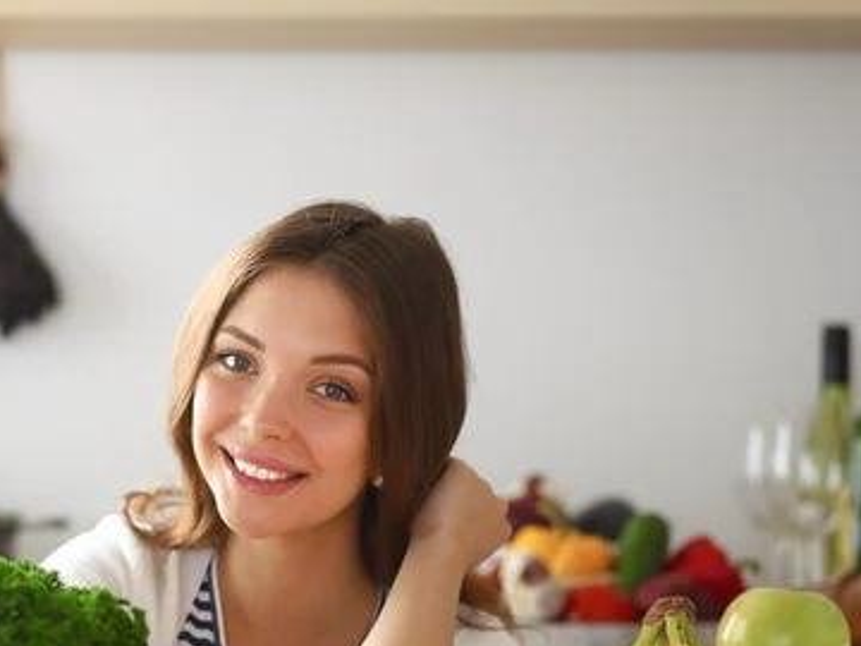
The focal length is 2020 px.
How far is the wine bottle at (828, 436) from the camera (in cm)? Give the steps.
Opposite edges: (825, 323), (822, 579)
Actual span ≈ 38.1 cm
Span in the image = √((825 − 822)² + (579 − 323)²) = 256 px
Depth = focal length × actual span ÷ span in the image = 2020 × 38.1 ÷ 256 = 300.6 cm
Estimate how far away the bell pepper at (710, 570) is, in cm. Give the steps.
Opposite edges: (677, 549), (744, 590)
Actual span ≈ 10.6 cm
Span in the image = √((744 − 677)² + (590 − 549)²) = 79 px
Depth = focal length × actual span ÷ span in the image = 2020 × 10.6 ÷ 79 = 271.0 cm
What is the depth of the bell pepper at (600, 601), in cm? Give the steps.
Opposite edges: (562, 613), (639, 613)
Actual span ≈ 10.2 cm
Span in the image = 639 − 562 = 77 px
Depth = focal length × actual span ÷ span in the image = 2020 × 10.2 ÷ 77 = 267.6 cm
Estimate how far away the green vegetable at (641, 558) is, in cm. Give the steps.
Opposite edges: (646, 512), (634, 593)
Actual span ≈ 11.4 cm
Span in the image = √((646 − 634)² + (593 − 512)²) = 82 px
Depth = focal length × actual span ÷ span in the image = 2020 × 11.4 ÷ 82 = 280.8 cm
